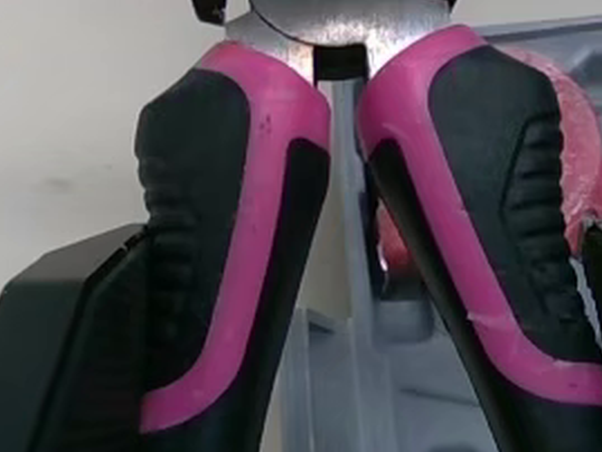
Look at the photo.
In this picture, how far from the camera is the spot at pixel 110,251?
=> Looks like 8.4 centimeters.
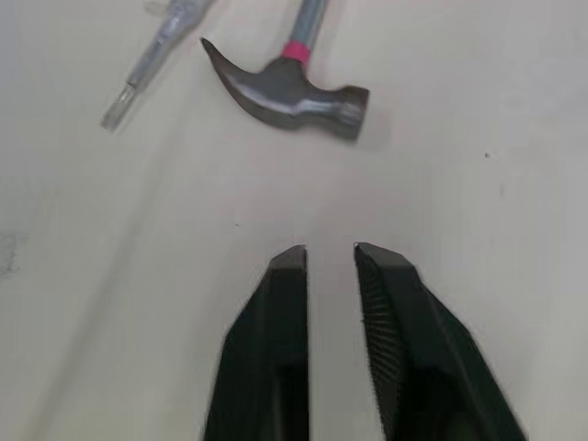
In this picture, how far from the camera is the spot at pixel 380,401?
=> Looks like 7.3 centimeters.
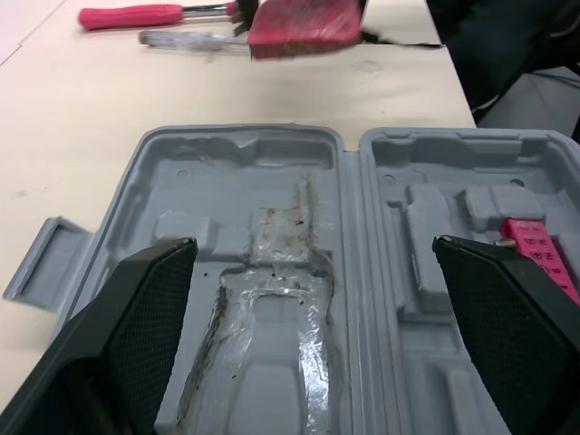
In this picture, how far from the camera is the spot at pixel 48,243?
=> Looks like 15.1 centimeters.
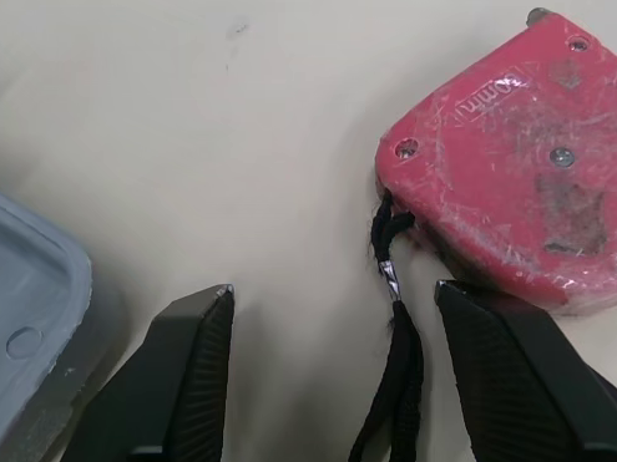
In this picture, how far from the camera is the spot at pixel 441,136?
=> Looks like 10.5 centimeters.
